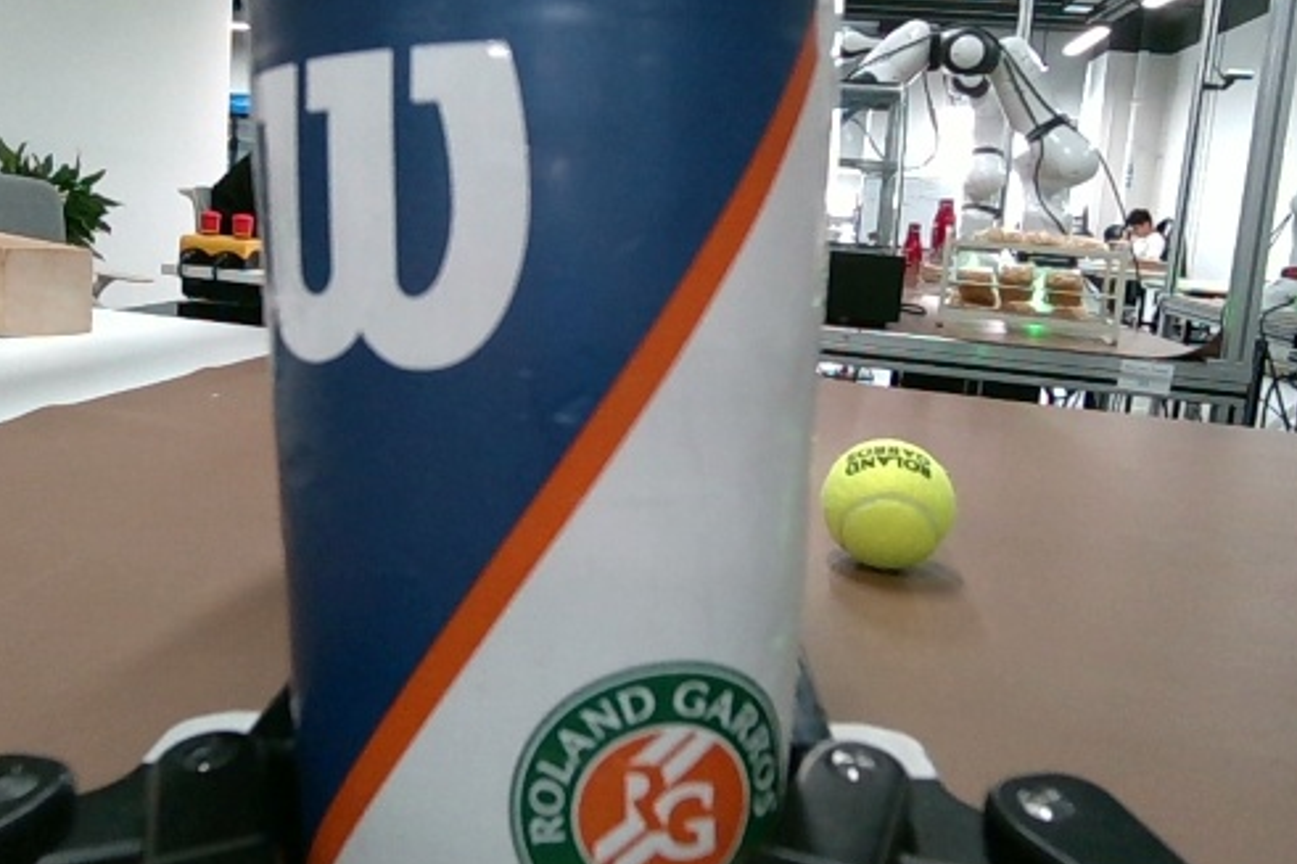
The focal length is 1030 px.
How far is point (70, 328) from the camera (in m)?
1.090
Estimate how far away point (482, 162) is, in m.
0.091
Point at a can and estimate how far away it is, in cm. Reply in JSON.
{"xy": [545, 67], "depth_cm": 9.0}
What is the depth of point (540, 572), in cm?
9.6
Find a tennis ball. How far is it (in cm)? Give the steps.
Pixel: (891, 505)
Endpoints: (841, 455), (934, 549)
Size in pixels = √((934 - 841)² + (549 - 455)²) = 132 px
Physical size ≈ 6.5 cm
Depth = focal length × physical size / size in pixels = 1030 × 6.5 / 132 = 50.7 cm
